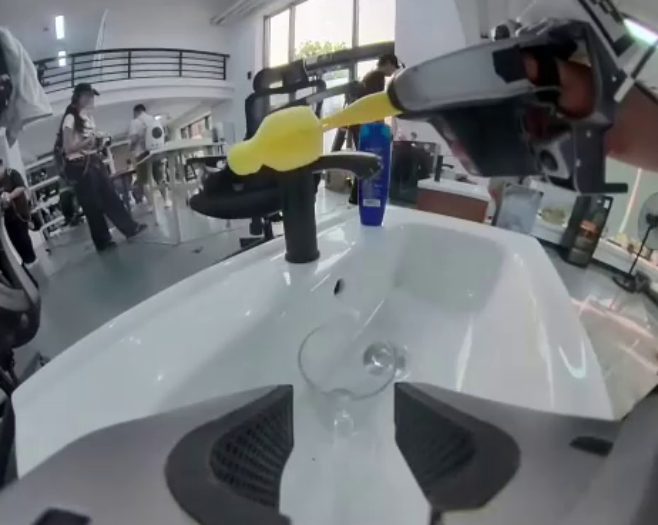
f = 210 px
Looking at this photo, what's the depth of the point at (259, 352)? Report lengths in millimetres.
about 163mm
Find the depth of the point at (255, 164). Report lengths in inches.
about 4.4in
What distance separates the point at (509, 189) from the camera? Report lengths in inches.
about 83.9in
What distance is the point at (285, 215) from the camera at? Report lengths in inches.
about 9.7in
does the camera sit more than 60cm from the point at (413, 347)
no
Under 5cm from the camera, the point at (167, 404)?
no
